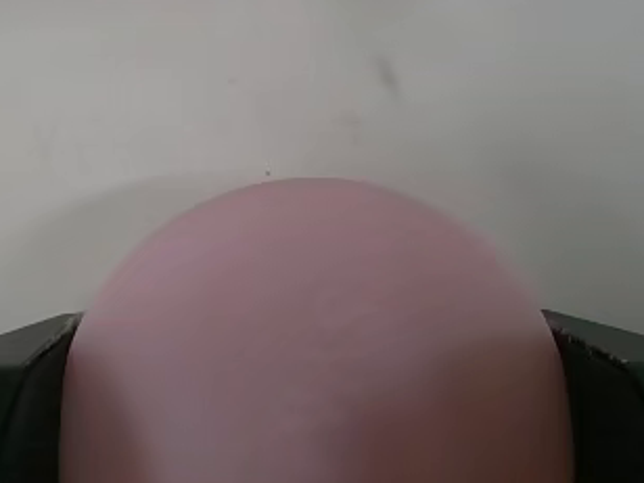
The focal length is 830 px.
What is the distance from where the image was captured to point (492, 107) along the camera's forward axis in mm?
128

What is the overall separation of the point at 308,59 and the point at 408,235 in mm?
49

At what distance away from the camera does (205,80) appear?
4.95 inches

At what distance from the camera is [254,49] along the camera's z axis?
12.9 cm

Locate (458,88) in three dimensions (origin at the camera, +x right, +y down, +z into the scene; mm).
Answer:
(20, -23, 129)

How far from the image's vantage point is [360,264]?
8.7cm

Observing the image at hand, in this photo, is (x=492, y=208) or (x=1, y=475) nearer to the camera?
(x=1, y=475)

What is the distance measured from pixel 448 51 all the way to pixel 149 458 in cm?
8.3

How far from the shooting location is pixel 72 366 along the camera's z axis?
0.276 feet

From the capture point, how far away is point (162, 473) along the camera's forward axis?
78 mm

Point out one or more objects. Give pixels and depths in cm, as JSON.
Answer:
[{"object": "pink makeup sponge", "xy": [316, 433], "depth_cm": 7.9}]

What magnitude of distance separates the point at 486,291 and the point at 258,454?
2.9 centimetres

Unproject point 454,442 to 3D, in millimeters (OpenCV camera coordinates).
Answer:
(13, 19, 80)

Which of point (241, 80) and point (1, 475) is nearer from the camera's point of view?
point (1, 475)

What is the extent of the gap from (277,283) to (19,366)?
2.7cm

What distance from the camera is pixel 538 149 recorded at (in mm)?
125

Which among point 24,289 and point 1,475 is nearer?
point 1,475

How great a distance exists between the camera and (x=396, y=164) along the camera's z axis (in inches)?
4.80
